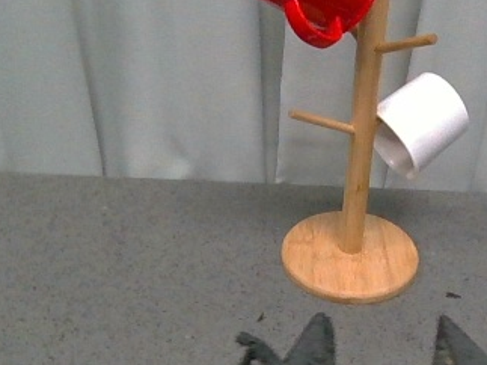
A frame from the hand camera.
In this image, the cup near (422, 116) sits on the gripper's right.
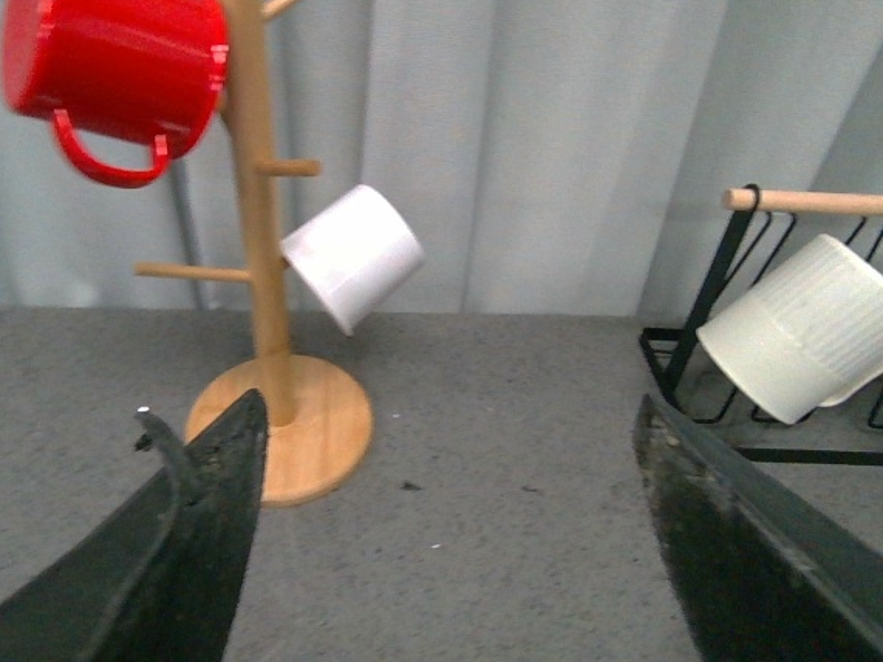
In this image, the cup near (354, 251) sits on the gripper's left.
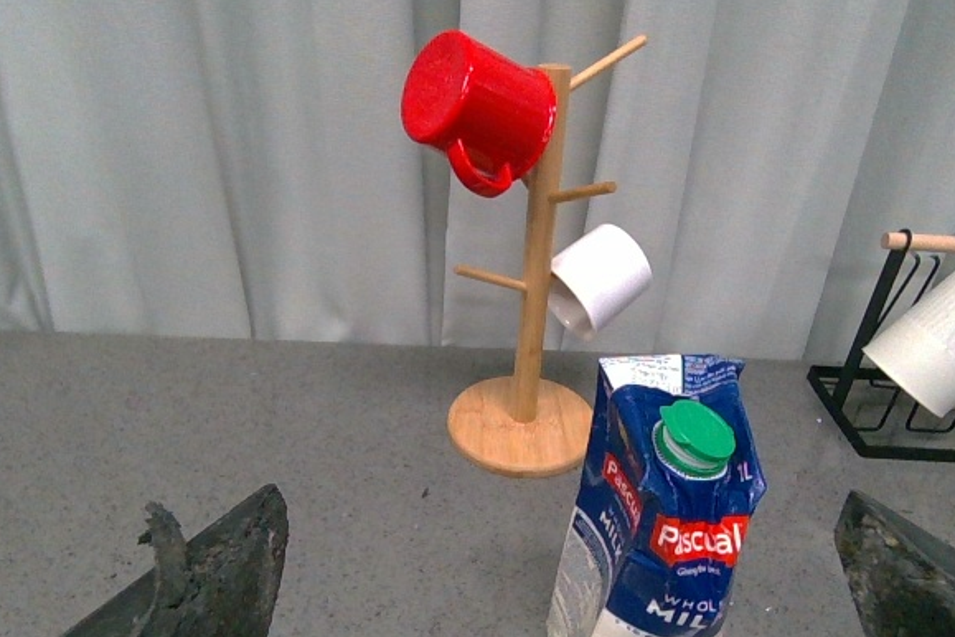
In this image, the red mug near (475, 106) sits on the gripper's left.
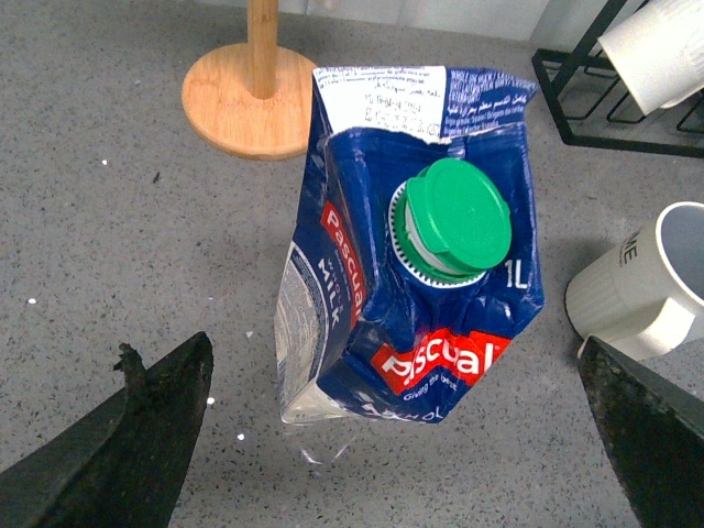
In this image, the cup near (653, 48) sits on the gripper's right.
